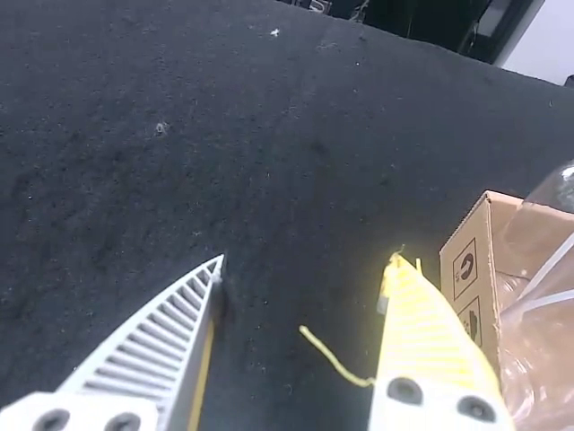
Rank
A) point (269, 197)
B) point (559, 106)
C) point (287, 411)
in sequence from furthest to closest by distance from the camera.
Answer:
point (559, 106)
point (269, 197)
point (287, 411)

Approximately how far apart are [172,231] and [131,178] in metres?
0.047

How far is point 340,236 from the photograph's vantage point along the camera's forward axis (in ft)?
0.768

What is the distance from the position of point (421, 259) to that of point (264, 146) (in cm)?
12.3

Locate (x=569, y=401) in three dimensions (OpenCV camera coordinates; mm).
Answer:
(104, 68, 144)

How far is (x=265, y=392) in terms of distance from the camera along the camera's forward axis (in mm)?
176

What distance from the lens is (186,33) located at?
0.357m

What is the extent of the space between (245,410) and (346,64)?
0.948 ft

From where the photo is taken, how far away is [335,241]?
232mm

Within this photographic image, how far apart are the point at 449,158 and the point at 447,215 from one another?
0.181 ft

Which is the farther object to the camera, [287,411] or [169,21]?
[169,21]

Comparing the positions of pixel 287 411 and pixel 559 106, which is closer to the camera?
pixel 287 411

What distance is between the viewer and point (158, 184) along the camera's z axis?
0.243 meters

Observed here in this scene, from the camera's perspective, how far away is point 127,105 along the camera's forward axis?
0.938 feet

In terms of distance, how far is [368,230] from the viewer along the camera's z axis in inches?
9.42

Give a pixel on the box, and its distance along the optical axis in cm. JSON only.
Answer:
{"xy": [471, 269], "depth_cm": 18.1}

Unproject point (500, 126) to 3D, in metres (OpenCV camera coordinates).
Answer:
(0.174, -0.066, 0.320)

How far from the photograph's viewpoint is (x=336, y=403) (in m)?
0.176
